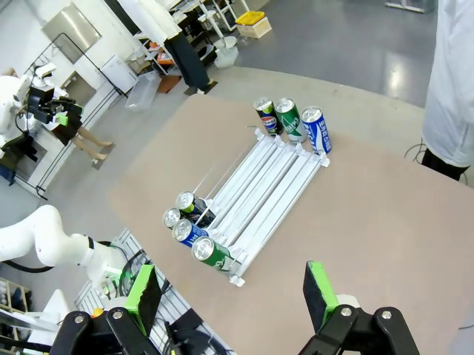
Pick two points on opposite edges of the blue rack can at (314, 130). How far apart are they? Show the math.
Real span ≈ 4.8 cm
Edges: (307, 133), (326, 127)
Span in pixels = √((326 - 307)² + (133 - 127)²) = 20 px
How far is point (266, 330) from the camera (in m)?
0.519
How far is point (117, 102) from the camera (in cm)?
379.1
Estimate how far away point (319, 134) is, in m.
0.620
